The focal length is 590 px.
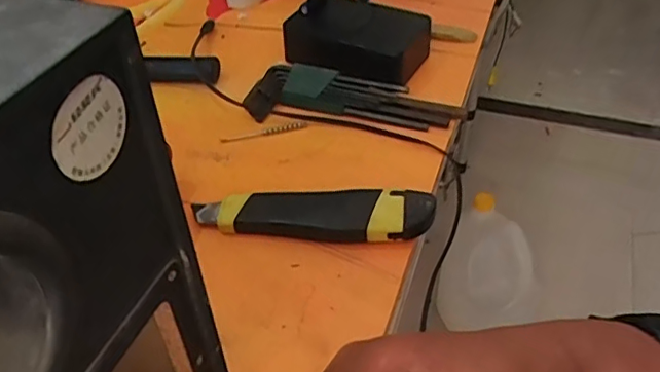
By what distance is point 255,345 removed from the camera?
336 mm

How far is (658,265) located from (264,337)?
36.58 inches

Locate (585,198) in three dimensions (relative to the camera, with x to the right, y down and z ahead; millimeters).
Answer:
(458, 23, 1067)

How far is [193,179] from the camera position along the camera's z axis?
17.50 inches

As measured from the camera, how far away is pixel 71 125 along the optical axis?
0.483 ft

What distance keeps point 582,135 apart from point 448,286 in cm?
57.8

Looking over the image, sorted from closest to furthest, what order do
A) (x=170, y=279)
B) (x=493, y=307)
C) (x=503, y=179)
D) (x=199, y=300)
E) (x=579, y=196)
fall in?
1. (x=170, y=279)
2. (x=199, y=300)
3. (x=493, y=307)
4. (x=579, y=196)
5. (x=503, y=179)

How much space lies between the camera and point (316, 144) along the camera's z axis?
1.535 ft

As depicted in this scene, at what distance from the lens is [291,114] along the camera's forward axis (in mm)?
487

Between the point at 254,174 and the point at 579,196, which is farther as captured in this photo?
the point at 579,196

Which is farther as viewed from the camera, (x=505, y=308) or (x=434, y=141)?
(x=505, y=308)

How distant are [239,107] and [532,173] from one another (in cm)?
77.1

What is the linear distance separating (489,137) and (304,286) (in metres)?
0.888

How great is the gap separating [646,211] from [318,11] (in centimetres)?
78.2

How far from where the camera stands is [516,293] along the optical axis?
83.0cm

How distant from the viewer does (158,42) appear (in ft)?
1.914

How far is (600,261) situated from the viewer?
1.066m

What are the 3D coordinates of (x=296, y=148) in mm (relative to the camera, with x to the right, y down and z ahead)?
(-26, -29, 465)

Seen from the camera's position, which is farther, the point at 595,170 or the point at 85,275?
the point at 595,170

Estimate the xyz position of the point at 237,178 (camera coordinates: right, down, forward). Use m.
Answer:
(-0.069, -0.006, 0.446)

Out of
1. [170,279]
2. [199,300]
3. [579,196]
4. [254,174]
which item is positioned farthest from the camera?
[579,196]

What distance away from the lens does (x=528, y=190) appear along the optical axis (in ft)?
3.532

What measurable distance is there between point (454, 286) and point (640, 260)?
434 millimetres
